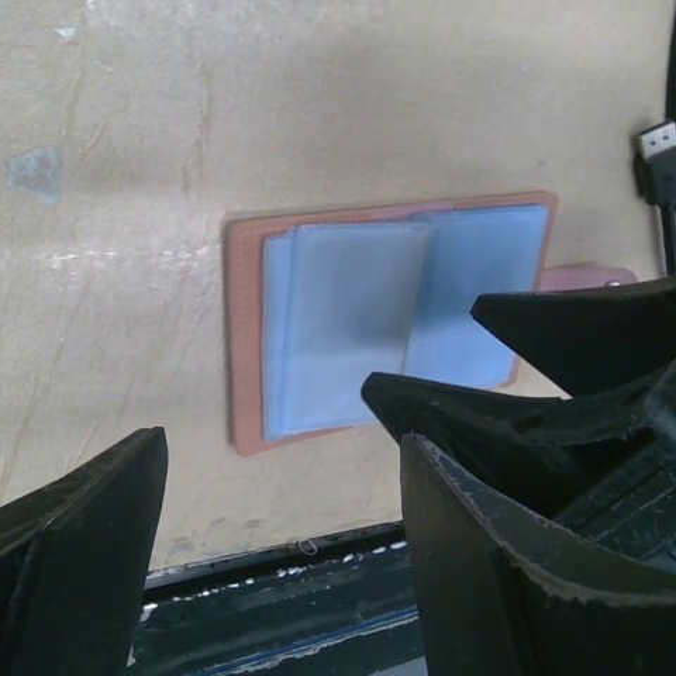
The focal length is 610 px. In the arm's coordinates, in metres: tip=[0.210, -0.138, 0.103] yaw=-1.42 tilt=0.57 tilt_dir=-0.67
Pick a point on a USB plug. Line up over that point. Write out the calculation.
USB plug: pixel (661, 145)
Spot straight below the gripper: (180, 303)
Gap right in the image: about 0.231 m
Gap up in the image: about 0.046 m
Image right, in the arm's axes = (cos(yaw), sin(yaw)) = (cos(-1.42), sin(-1.42)) = (0.150, -0.989)
Image up, in the arm's axes = (-sin(yaw), cos(yaw)) = (0.989, 0.150)
Move = gap right * image right + gap up * image up = 0.231 * (0.150, -0.989) + 0.046 * (0.989, 0.150) = (0.080, -0.222) m
New position = tip + move = (0.210, -0.138) + (0.080, -0.222) = (0.290, -0.360) m
Distance to move = sqrt(0.080^2 + (-0.222)^2) = 0.236 m
Already lined up (within 0.02 m)? 0.236 >= 0.02, so no
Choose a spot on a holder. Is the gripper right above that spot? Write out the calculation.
Holder: pixel (383, 317)
Spot straight below the gripper: (180, 303)
Gap right in the image: about 0.084 m
Gap up in the image: about -0.018 m
Image right, in the arm's axes = (cos(yaw), sin(yaw)) = (cos(-1.42), sin(-1.42)) = (0.150, -0.989)
Image up, in the arm's axes = (-sin(yaw), cos(yaw)) = (0.989, 0.150)
Move = gap right * image right + gap up * image up = 0.084 * (0.150, -0.989) + (-0.018) * (0.989, 0.150) = (-0.005, -0.086) m
New position = tip + move = (0.210, -0.138) + (-0.005, -0.086) = (0.205, -0.224) m
Distance to move = sqrt((-0.005)^2 + (-0.086)^2) = 0.086 m
Lined up (within 0.02 m)? 0.086 >= 0.02, so no
